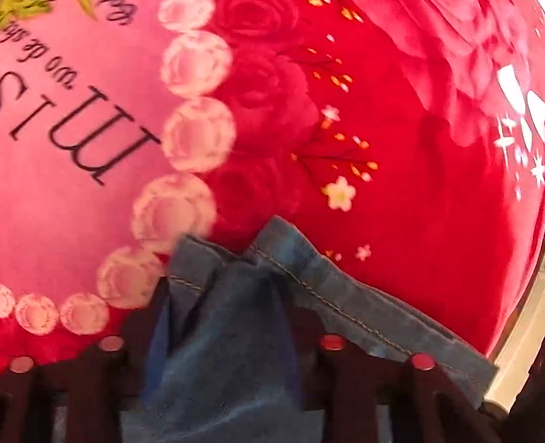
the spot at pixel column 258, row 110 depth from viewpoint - 99 mm
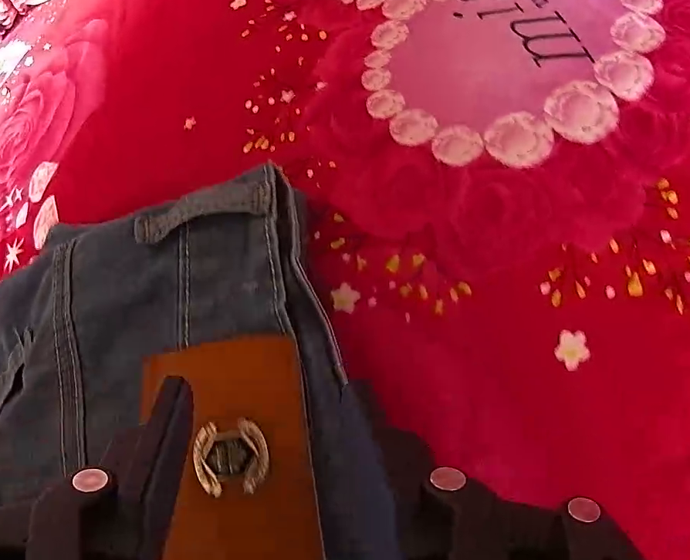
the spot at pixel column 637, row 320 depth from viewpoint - 144 mm
